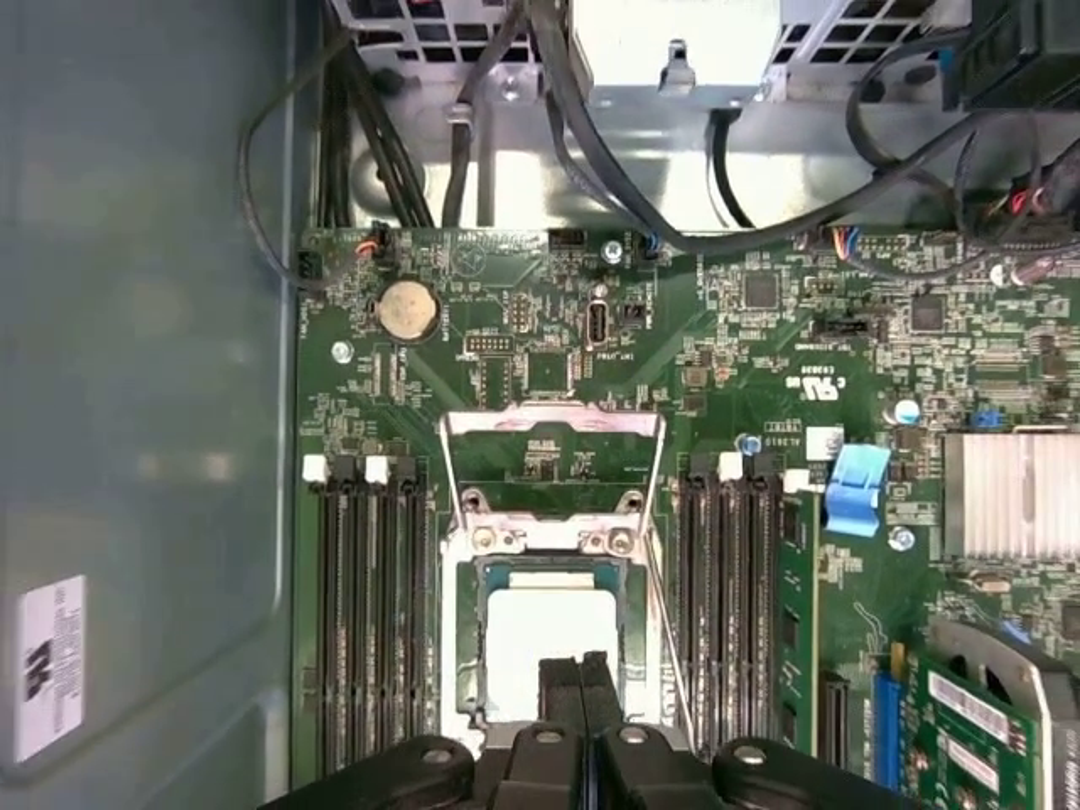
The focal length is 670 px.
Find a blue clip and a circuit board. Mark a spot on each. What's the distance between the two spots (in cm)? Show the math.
Blue clip: at (856, 480), depth: about 22.6 cm
Circuit board: at (763, 361), depth: about 23.2 cm
Gap across the image: about 5.0 cm
Depth gap = 23.2 - 22.6 = 0.6 cm
Straight-line distance = sqrt(gap across the image^2 + depth gap^2) = sqrt(5.0^2 + 0.6^2) = 5.0 cm
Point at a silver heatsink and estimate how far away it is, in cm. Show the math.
Location: (1009, 481)
Edges: (1012, 434), (1012, 557)
Span in pixels = 557 - 434 = 123 px
True span: about 4.1 cm
Depth = focal length * true span / span in pixels = 670 * 4.1 / 123 = 22.3 cm
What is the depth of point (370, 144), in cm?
24.7
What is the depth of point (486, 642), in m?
0.224
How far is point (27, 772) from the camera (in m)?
0.118
